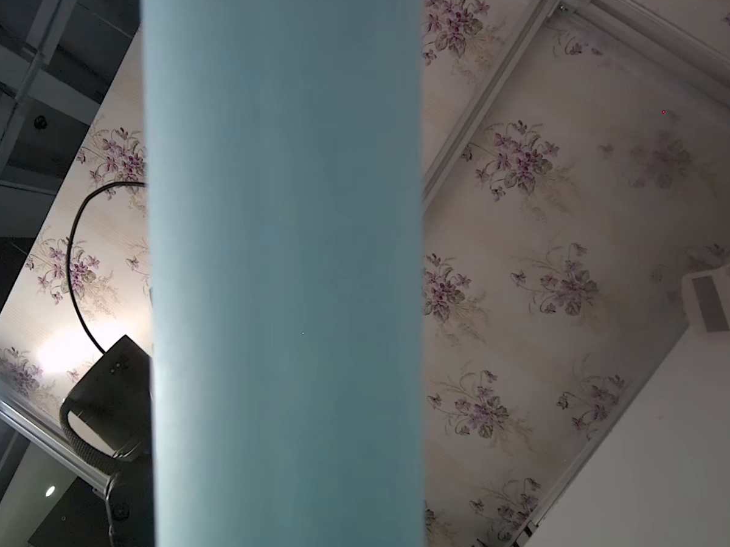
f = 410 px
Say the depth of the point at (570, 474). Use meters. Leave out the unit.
0.712
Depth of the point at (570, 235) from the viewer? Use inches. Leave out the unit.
28.8
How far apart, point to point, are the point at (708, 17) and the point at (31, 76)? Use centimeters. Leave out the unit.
275.3
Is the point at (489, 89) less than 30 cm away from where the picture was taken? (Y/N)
N
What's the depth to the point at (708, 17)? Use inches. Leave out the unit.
25.5
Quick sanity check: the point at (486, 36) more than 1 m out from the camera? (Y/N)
N
